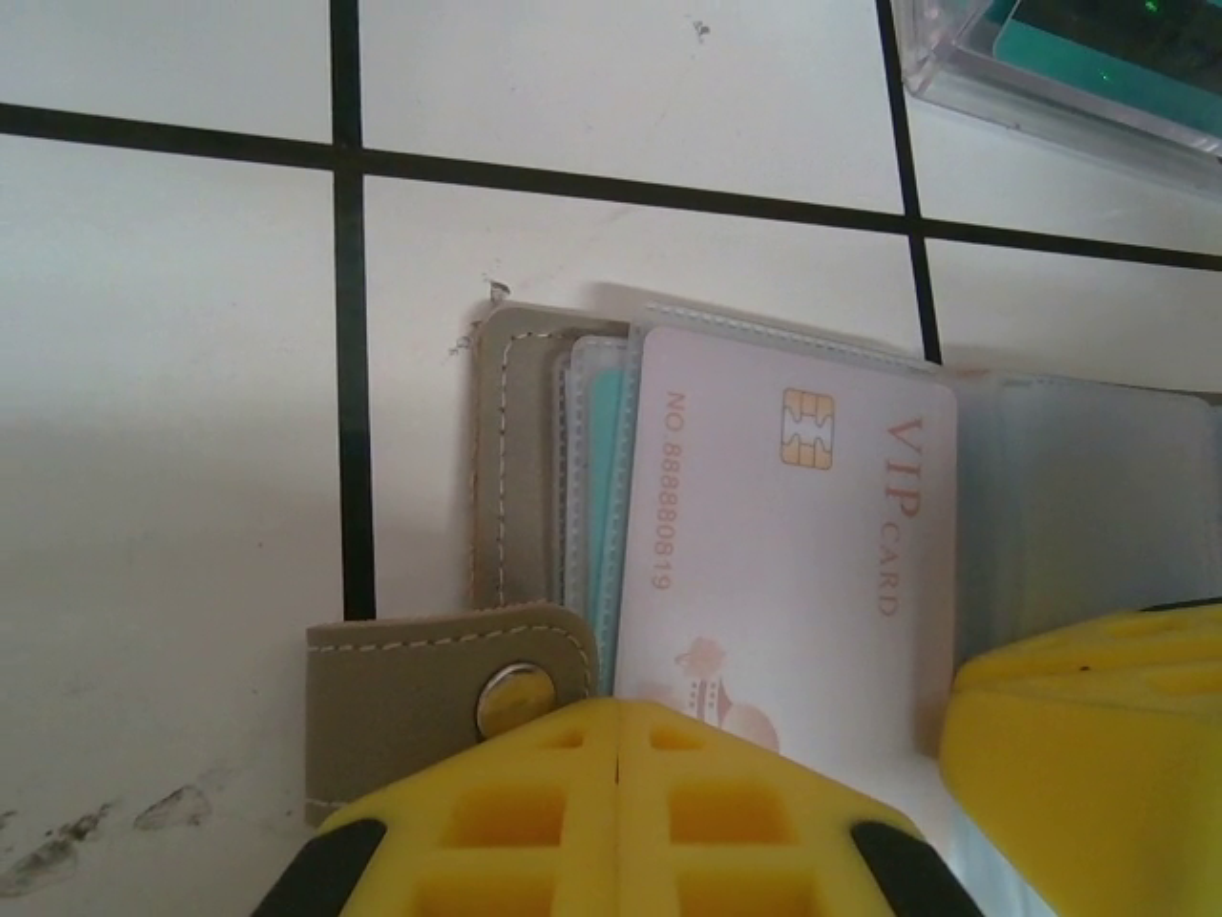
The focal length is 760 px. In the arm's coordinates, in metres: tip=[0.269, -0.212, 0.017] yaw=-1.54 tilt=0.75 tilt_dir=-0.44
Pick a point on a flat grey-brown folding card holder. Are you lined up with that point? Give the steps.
Flat grey-brown folding card holder: pixel (506, 459)
Going straight down, the gripper lands at: (589, 726)
Offset right in the image: about -0.013 m
Offset up in the image: about 0.035 m
Image right, in the arm's axes = (cos(yaw), sin(yaw)) = (cos(-1.54), sin(-1.54)) = (0.031, -1.000)
Image up, in the arm's axes = (-sin(yaw), cos(yaw)) = (1.000, 0.031)
Move = offset right * image right + offset up * image up = -0.013 * (0.031, -1.000) + 0.035 * (1.000, 0.031) = (0.035, 0.014) m
Goal = tip + move = (0.269, -0.212) + (0.035, 0.014) = (0.304, -0.198) m
Length of the move = sqrt(0.035^2 + 0.014^2) = 0.038 m
Lined up (within 0.02 m)? 0.038 >= 0.02, so no
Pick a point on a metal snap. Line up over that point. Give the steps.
Metal snap: pixel (514, 700)
Going straight down, the gripper lands at: (589, 726)
Offset right in the image: about -0.015 m
Offset up in the image: about 0.005 m
Image right, in the arm's axes = (cos(yaw), sin(yaw)) = (cos(-1.54), sin(-1.54)) = (0.031, -1.000)
Image up, in the arm's axes = (-sin(yaw), cos(yaw)) = (1.000, 0.031)
Move = offset right * image right + offset up * image up = -0.015 * (0.031, -1.000) + 0.005 * (1.000, 0.031) = (0.005, 0.015) m
Goal = tip + move = (0.269, -0.212) + (0.005, 0.015) = (0.274, -0.197) m
Length of the move = sqrt(0.005^2 + 0.015^2) = 0.016 m
Lined up before moving (within 0.02 m)? 0.016 < 0.02, so yes
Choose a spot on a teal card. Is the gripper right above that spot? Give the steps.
Teal card: pixel (608, 478)
Going straight down, the gripper lands at: (589, 726)
Offset right in the image: about 0.000 m
Offset up in the image: about 0.033 m
Image right, in the arm's axes = (cos(yaw), sin(yaw)) = (cos(-1.54), sin(-1.54)) = (0.031, -1.000)
Image up, in the arm's axes = (-sin(yaw), cos(yaw)) = (1.000, 0.031)
Move = offset right * image right + offset up * image up = 0.000 * (0.031, -1.000) + 0.033 * (1.000, 0.031) = (0.033, 0.001) m
Goal = tip + move = (0.269, -0.212) + (0.033, 0.001) = (0.302, -0.211) m
Length of the move = sqrt(0.033^2 + 0.001^2) = 0.033 m
Lined up (within 0.02 m)? 0.033 >= 0.02, so no
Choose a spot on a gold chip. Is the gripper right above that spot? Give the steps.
Gold chip: pixel (808, 430)
Going straight down, the gripper lands at: (589, 726)
Offset right in the image: about 0.028 m
Offset up in the image: about 0.041 m
Image right, in the arm's axes = (cos(yaw), sin(yaw)) = (cos(-1.54), sin(-1.54)) = (0.031, -1.000)
Image up, in the arm's axes = (-sin(yaw), cos(yaw)) = (1.000, 0.031)
Move = offset right * image right + offset up * image up = 0.028 * (0.031, -1.000) + 0.041 * (1.000, 0.031) = (0.042, -0.027) m
Goal = tip + move = (0.269, -0.212) + (0.042, -0.027) = (0.311, -0.239) m
Length of the move = sqrt(0.042^2 + (-0.027)^2) = 0.050 m
Lined up (within 0.02 m)? 0.050 >= 0.02, so no
